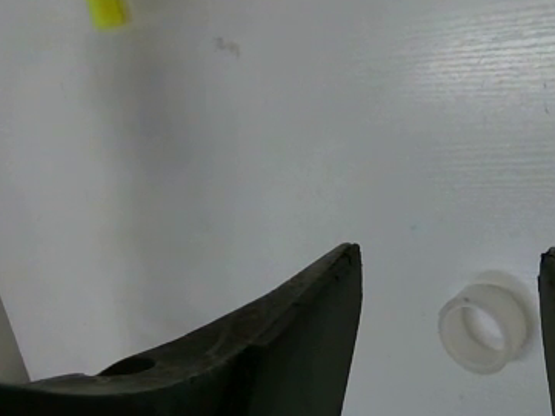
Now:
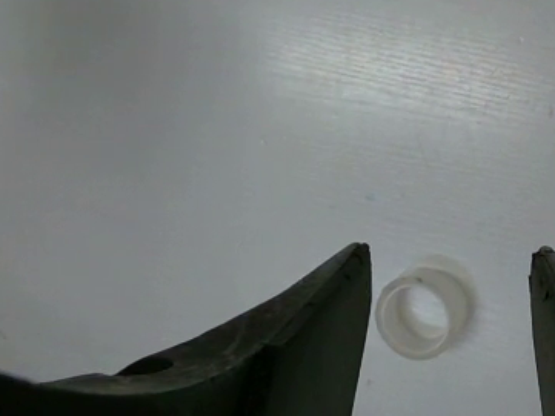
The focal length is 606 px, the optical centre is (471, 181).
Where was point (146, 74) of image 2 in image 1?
[225, 157]
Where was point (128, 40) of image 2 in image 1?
[206, 133]
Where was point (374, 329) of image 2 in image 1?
[452, 347]
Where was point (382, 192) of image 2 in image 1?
[422, 220]
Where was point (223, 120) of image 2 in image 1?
[287, 183]
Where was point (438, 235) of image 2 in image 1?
[480, 251]
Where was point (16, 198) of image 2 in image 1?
[174, 277]
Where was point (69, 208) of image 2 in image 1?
[208, 278]
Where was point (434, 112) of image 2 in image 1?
[443, 136]
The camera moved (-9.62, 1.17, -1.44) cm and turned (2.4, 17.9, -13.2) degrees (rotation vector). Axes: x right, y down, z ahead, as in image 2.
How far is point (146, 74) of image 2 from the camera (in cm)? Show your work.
In image 1: (225, 157)
Lens distortion: small
With the camera's turn undone = (225, 157) rotated by (-2.4, -17.9, 13.2) degrees = (-22, 89)
Shift in x = -22 - 146 = -168 px
Pixels from centre = -22 - 471 = -493 px
Depth = (focal length * move right - pixels from centre * move ahead) / shift = (606 * (-9.62) - (-493) * (-1.44)) / (-168) = (-5829.72 - 709.92) / (-168) = -6539.64 / (-168) = 38.9 cm
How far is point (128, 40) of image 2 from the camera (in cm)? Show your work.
In image 1: (206, 133)
Lens distortion: small
With the camera's turn undone = (206, 133) rotated by (-2.4, -17.9, 13.2) degrees = (-40, 54)
Shift in x = -40 - 128 = -168 px
Pixels from centre = -40 - 471 = -511 px
Depth = (focal length * move right - pixels from centre * move ahead) / shift = (606 * (-9.62) - (-511) * (-1.44)) / (-168) = (-5829.72 - 735.84) / (-168) = -6565.56 / (-168) = 39.1 cm
